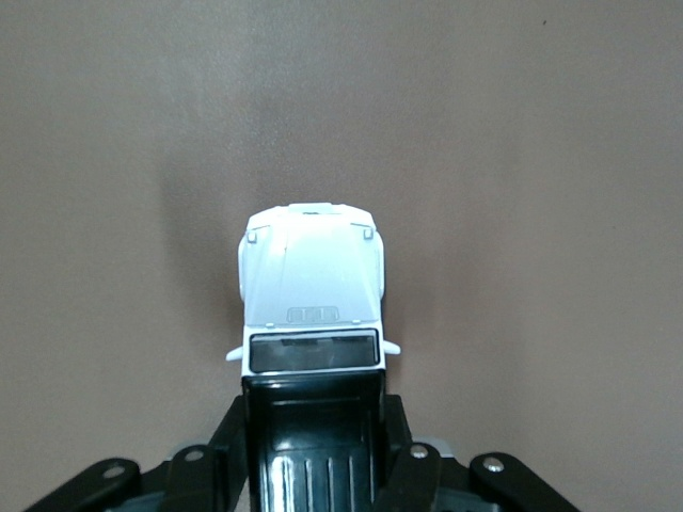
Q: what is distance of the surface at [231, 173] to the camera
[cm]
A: 16.3 cm
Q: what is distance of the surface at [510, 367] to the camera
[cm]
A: 17.9 cm
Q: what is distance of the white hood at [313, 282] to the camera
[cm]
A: 14.1 cm
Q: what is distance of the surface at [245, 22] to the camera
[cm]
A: 15.8 cm
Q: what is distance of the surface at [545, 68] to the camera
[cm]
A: 16.7 cm
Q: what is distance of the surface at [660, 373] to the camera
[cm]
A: 18.5 cm
